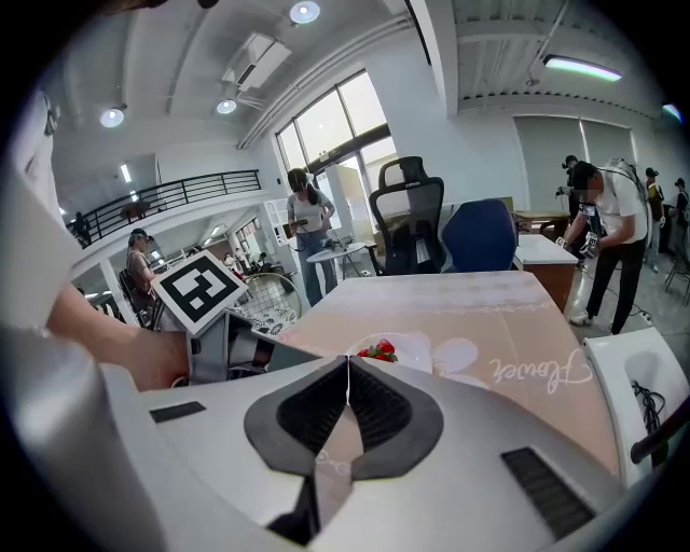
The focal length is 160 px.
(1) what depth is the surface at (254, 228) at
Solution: About 191.8 inches.
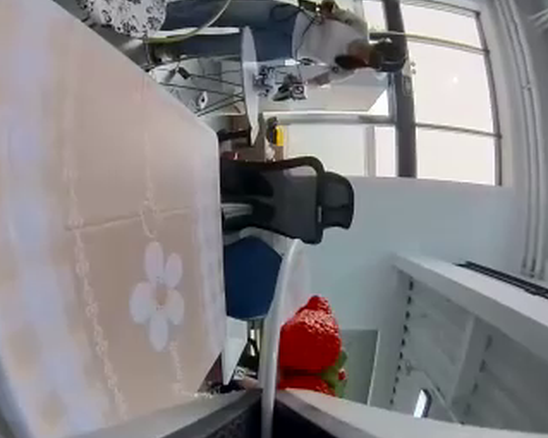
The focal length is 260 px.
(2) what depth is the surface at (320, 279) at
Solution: About 152.2 inches.
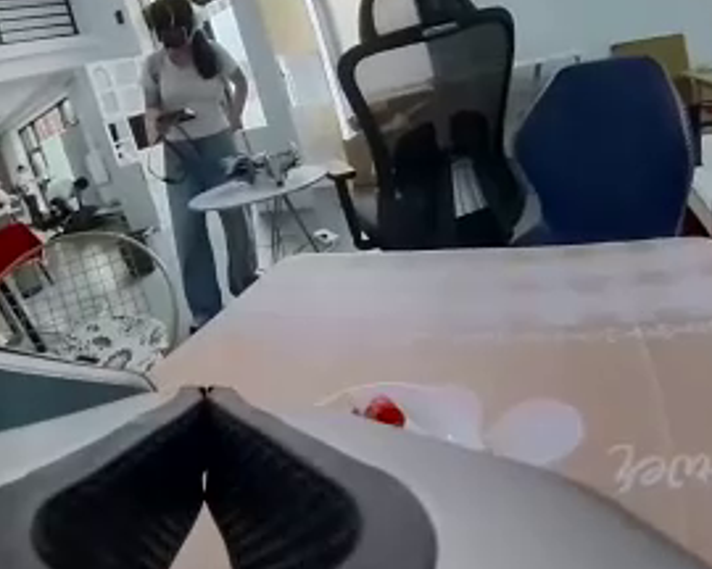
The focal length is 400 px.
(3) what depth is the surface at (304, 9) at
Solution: About 123.7 inches.
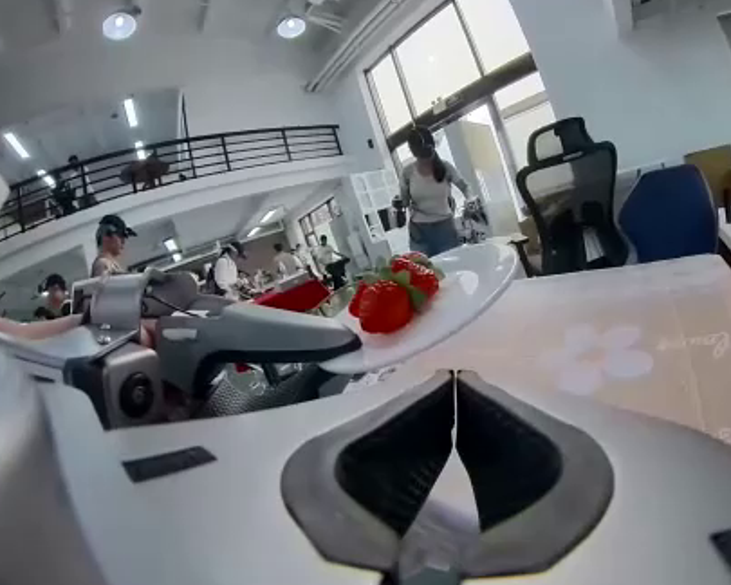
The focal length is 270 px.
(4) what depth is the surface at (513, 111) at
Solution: About 123.3 inches.
